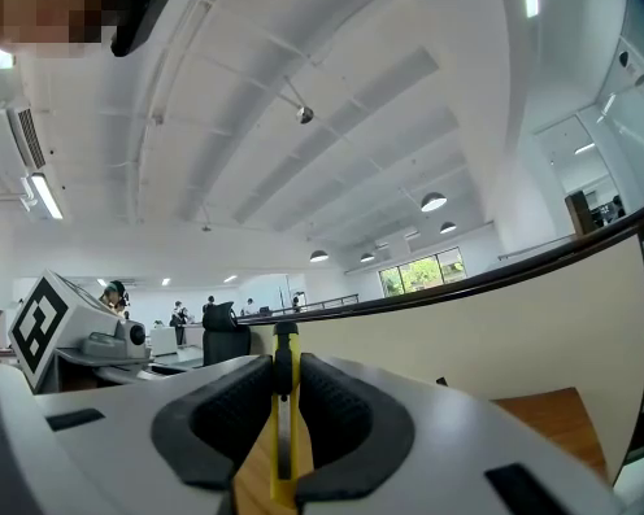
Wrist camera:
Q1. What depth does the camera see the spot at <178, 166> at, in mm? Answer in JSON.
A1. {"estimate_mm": 2574}

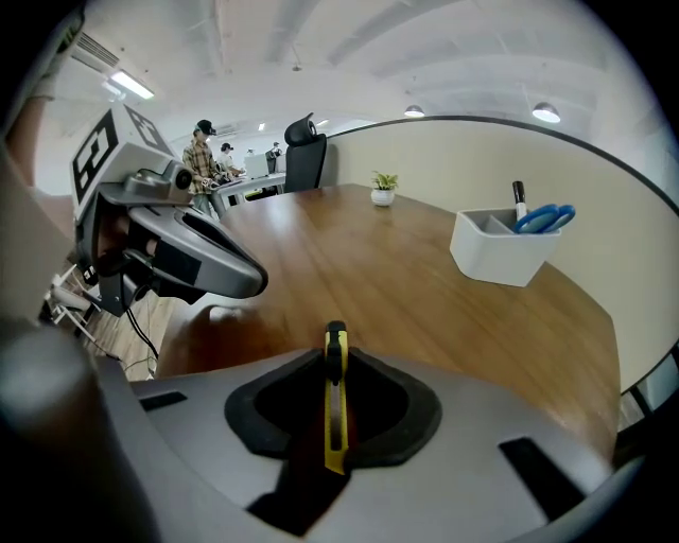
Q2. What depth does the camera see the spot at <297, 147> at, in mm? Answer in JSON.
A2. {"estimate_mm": 933}

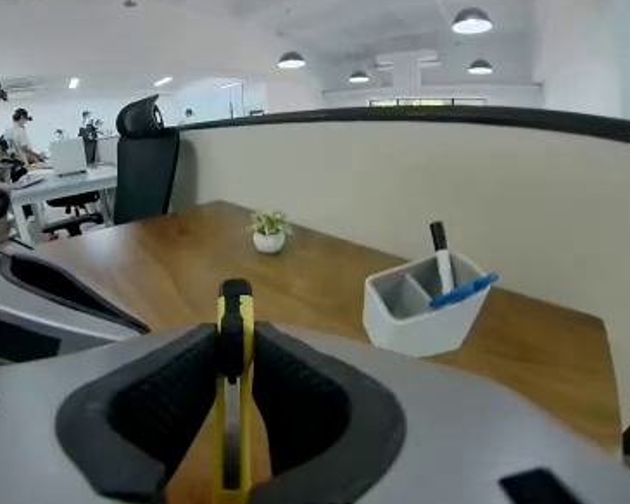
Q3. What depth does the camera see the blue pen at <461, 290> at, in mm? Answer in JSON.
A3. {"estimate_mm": 258}

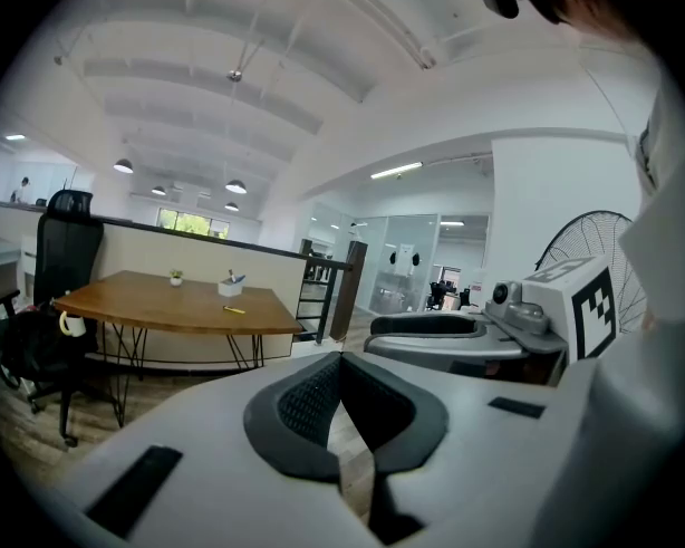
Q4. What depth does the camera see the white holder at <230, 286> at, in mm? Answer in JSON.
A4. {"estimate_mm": 784}

